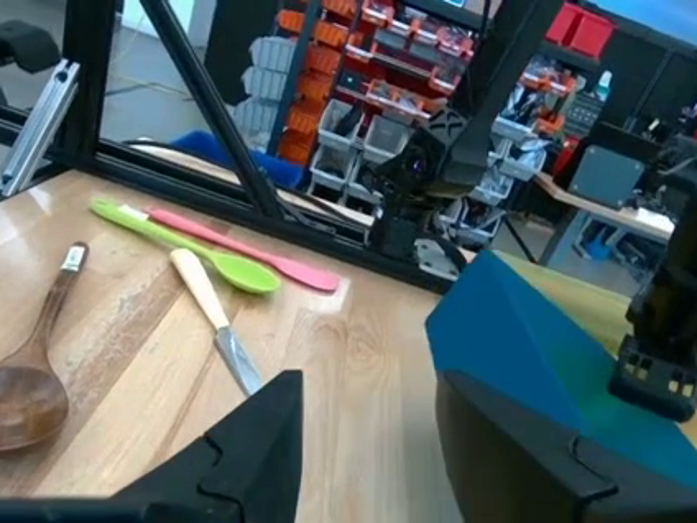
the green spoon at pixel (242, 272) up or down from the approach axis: Down.
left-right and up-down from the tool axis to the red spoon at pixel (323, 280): Left by 0.5cm and down by 10.7cm.
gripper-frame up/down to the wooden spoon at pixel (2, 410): Down by 8.4cm.
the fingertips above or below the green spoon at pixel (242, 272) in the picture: Below.
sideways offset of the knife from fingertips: Left by 12.2cm.
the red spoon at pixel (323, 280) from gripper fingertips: 40.4cm.
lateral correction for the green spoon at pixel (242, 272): Left by 7.6cm.
